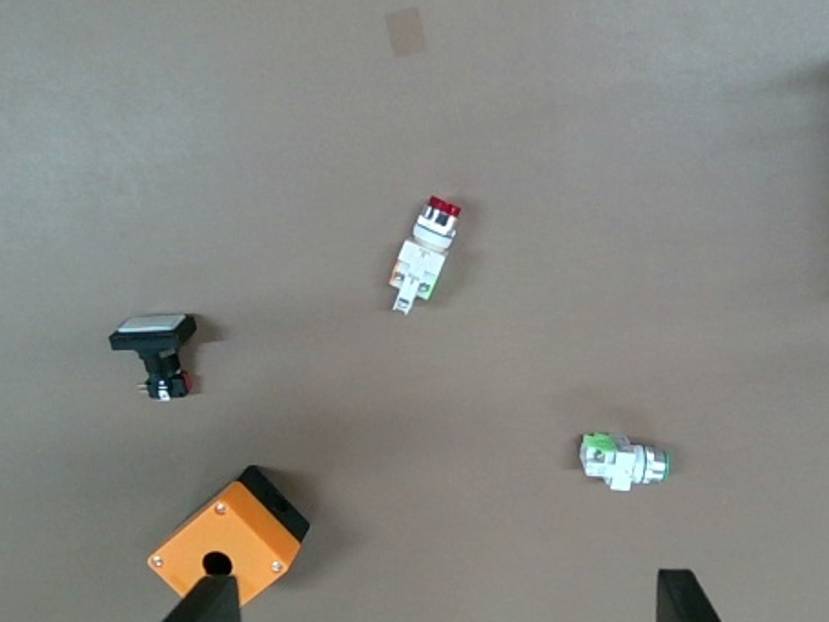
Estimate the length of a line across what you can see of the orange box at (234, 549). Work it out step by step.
Real size ~ 7.3 cm
Edges: (199, 511), (268, 586)
Size in pixels = sqrt((268 - 199)**2 + (586 - 511)**2) = 102 px
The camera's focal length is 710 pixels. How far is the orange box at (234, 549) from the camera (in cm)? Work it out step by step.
Depth = focal length * real size / size in pixels = 710 * 7.3 / 102 = 50.8 cm
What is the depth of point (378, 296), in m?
0.52
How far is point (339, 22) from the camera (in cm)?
47.8
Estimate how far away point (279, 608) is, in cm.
58.1
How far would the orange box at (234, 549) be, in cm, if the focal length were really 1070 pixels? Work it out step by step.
Depth = focal length * real size / size in pixels = 1070 * 7.3 / 102 = 76.6 cm
